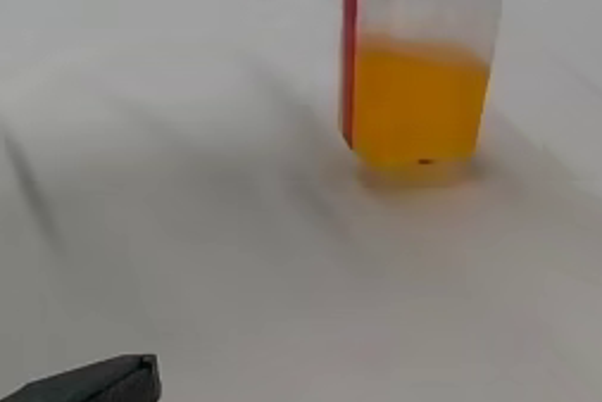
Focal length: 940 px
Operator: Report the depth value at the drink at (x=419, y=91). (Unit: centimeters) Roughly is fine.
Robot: 39 cm
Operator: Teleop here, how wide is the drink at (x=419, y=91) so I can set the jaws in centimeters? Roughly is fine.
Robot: 6 cm
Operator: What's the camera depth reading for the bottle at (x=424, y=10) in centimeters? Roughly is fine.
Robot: 37 cm
